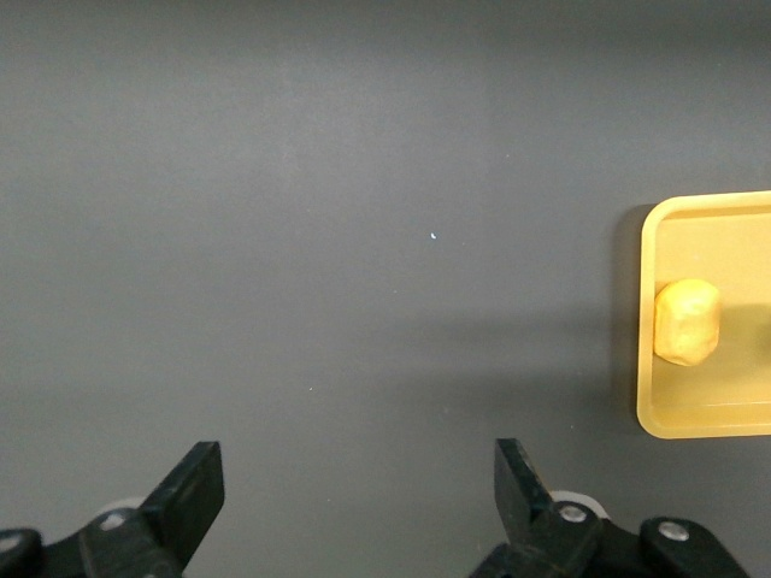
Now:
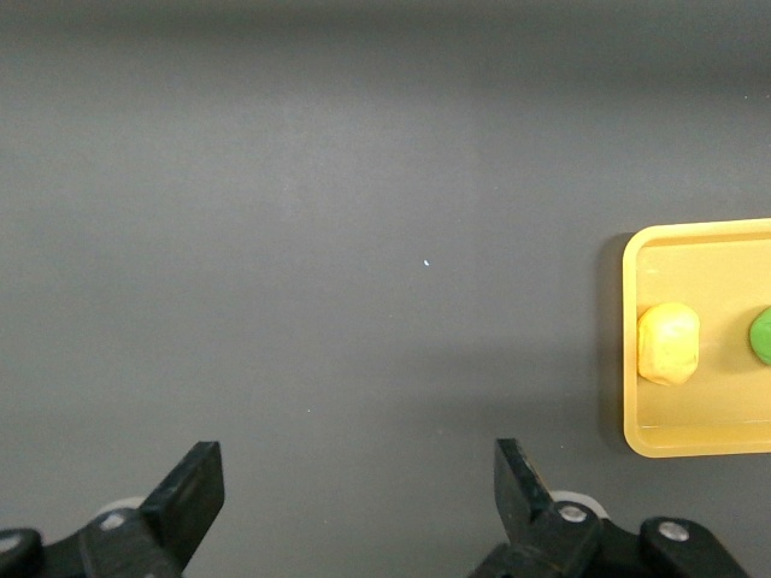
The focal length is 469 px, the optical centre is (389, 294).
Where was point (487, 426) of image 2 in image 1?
[494, 406]
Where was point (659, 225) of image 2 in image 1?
[682, 196]
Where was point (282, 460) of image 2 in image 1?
[284, 439]
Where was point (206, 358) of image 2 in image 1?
[204, 334]
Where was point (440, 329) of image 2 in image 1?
[447, 305]
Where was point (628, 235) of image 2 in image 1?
[648, 206]
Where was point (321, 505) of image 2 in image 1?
[324, 483]
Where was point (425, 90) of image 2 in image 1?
[434, 49]
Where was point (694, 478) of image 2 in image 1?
[707, 459]
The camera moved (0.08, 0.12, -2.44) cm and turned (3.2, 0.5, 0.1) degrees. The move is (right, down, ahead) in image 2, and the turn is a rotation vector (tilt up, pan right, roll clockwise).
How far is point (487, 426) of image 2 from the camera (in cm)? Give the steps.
Match in image 1: (494, 406)
Lens distortion: small
With the camera's turn undone = (494, 406) rotated by (-3.2, -0.5, -0.1) degrees = (491, 434)
Disparity in y = 434 - 426 = 8 px, too small to triangulate
Depth ≈ 56.1 cm
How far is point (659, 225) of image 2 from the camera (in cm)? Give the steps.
Match in image 1: (682, 196)
Lens distortion: small
With the camera's turn undone = (682, 196) rotated by (-3.2, -0.5, -0.1) degrees = (673, 223)
Disparity in x = 673 - 659 = 14 px
Pixels from centre = 673 - 389 = 284 px
Depth = (focal length × move right - pixels from centre × move ahead) / disparity = (469 × 0.08 - 284 × (-2.44)) / 14 = (37.52 - (-692.96)) / 14 = 730.48 / 14 = 52.2 cm
